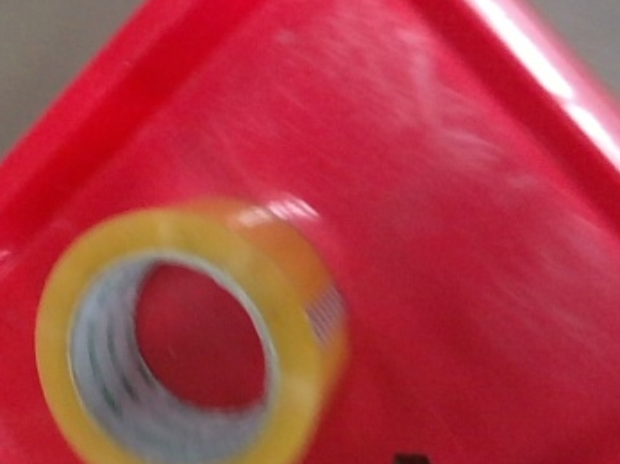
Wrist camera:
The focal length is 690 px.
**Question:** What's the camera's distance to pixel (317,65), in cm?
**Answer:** ~26.7 cm.

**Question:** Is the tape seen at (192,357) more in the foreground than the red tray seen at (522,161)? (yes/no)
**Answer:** No.

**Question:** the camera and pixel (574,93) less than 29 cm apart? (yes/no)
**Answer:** Yes.

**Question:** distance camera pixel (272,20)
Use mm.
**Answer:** ~268 mm.

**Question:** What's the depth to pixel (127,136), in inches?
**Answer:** ~11.4 in.

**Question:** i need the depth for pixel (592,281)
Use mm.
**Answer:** ~256 mm.

